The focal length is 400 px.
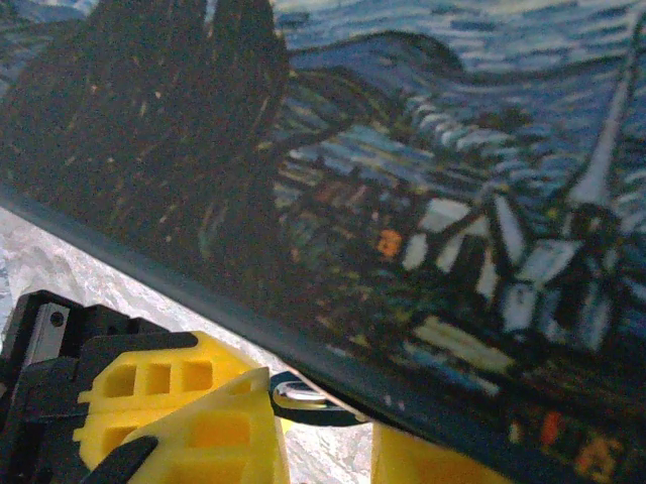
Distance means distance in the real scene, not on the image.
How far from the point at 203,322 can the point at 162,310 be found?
0.049 metres

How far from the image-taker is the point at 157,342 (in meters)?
0.141

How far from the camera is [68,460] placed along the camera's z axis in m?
0.126

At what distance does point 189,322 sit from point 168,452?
0.798 feet

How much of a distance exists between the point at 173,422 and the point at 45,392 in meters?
0.099

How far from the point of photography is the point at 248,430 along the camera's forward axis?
7.0cm

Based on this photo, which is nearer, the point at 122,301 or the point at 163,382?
the point at 163,382

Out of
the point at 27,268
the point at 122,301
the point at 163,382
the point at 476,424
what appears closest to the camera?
the point at 476,424

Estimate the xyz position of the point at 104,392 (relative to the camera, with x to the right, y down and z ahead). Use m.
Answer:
(-0.073, 0.050, 0.130)

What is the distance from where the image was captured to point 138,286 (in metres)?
0.317

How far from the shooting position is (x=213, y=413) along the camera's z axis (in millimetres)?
70

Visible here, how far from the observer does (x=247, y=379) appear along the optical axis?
0.269 feet

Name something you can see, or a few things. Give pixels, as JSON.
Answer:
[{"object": "padlock", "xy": [309, 396]}]

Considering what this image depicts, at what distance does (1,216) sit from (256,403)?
531mm

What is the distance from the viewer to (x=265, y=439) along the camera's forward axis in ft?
0.211

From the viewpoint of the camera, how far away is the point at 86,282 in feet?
1.209

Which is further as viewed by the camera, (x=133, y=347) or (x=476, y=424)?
(x=133, y=347)

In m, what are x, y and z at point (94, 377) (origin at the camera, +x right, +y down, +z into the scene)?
(-0.079, 0.047, 0.134)
